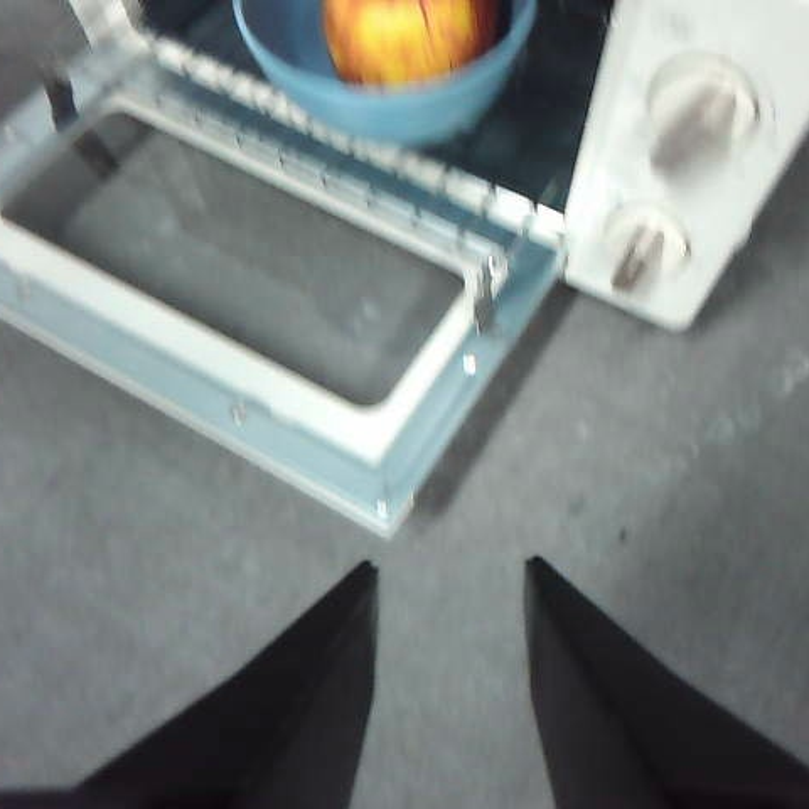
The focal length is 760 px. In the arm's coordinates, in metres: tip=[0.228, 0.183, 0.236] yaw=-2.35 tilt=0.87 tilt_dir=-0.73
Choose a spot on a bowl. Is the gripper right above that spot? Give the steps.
Bowl: pixel (403, 112)
Spot straight below the gripper: (472, 728)
Gap right in the image ≈ -0.023 m
Gap up in the image ≈ 0.207 m
Image right, in the arm's axes = (cos(yaw), sin(yaw)) = (cos(-2.35), sin(-2.35)) = (-0.703, -0.711)
Image up, in the arm's axes = (-sin(yaw), cos(yaw)) = (0.711, -0.703)
Move = gap right · image right + gap up · image up = -0.023 · (-0.703, -0.711) + 0.207 · (0.711, -0.703) = (0.163, -0.129) m
Goal = tip + move = (0.228, 0.183) + (0.163, -0.129) = (0.391, 0.054) m
Length of the move = √(0.163² + (-0.129)²) = 0.208 m
Lined up (within 0.02 m)? 0.208 ≥ 0.02, so no
